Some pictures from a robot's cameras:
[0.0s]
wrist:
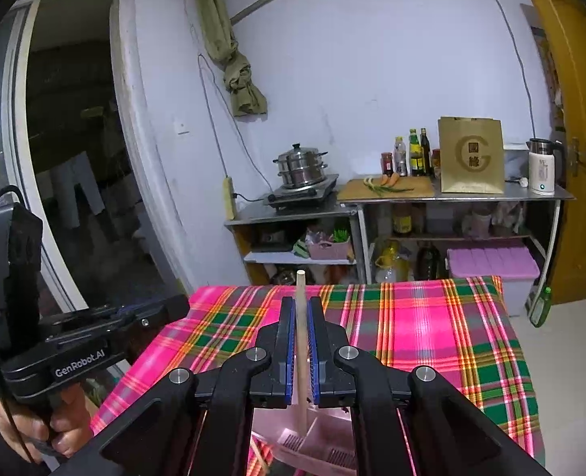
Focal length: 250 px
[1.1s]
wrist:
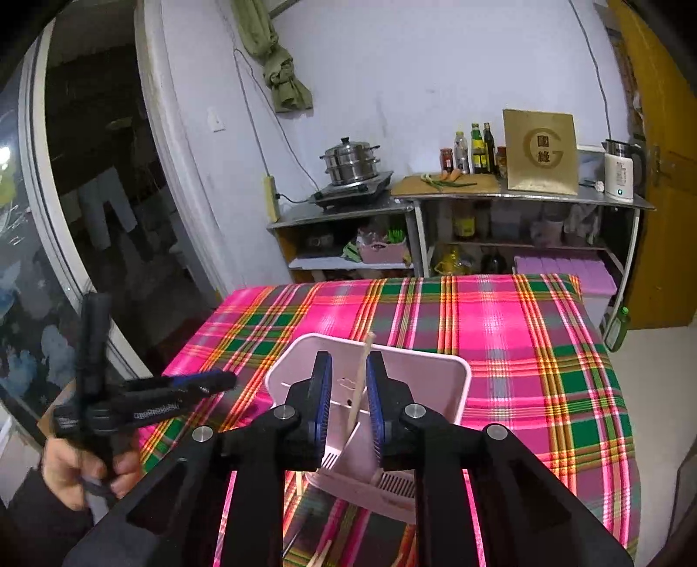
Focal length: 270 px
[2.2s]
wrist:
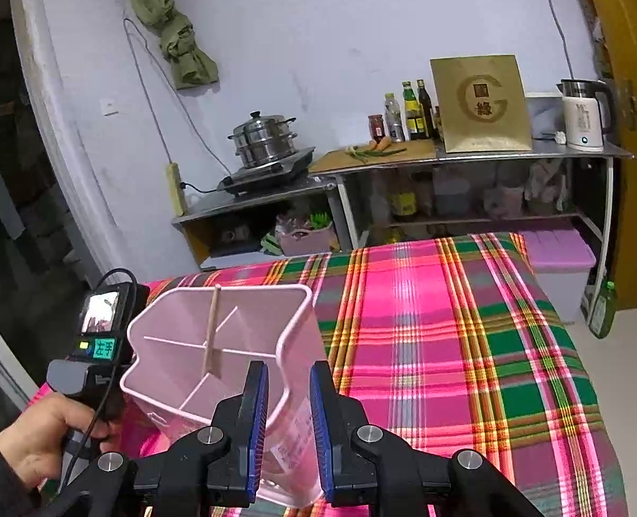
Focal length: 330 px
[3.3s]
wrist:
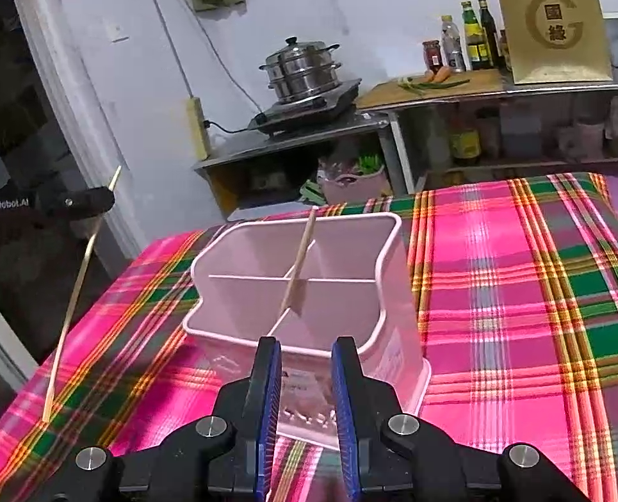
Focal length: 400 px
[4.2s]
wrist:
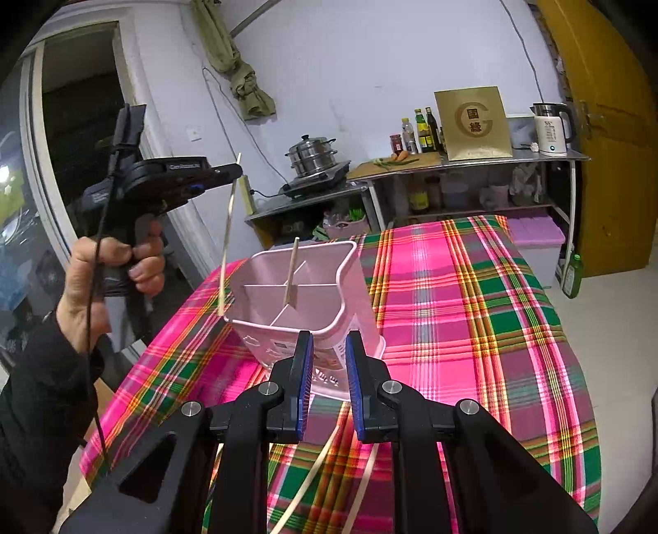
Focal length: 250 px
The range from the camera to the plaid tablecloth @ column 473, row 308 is 290mm.
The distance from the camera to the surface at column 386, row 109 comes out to 1209mm.
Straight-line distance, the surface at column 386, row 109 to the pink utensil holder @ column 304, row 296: 1418mm.
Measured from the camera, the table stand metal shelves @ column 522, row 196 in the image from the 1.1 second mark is 766mm away.
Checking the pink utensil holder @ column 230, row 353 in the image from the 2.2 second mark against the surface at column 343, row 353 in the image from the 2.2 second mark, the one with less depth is the pink utensil holder @ column 230, row 353 in the image from the 2.2 second mark.
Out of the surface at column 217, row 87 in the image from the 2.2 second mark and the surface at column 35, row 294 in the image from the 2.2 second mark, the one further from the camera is the surface at column 35, row 294 in the image from the 2.2 second mark.
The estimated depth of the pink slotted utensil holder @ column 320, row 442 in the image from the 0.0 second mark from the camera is 193mm.
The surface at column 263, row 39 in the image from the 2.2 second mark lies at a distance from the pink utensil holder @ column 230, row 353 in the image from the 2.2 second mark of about 1576mm.
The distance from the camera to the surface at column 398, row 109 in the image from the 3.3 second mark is 1032mm.
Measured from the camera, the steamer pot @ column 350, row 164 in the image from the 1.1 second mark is 1133mm away.
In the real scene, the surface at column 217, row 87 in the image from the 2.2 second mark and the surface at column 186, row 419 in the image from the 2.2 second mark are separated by 1687mm, point to point.
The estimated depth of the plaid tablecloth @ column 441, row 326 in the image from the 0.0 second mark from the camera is 372mm.
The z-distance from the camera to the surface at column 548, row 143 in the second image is 620mm.
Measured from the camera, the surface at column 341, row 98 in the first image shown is 1268mm away.
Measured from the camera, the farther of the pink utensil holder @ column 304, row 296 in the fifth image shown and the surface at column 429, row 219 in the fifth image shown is the surface at column 429, row 219 in the fifth image shown.
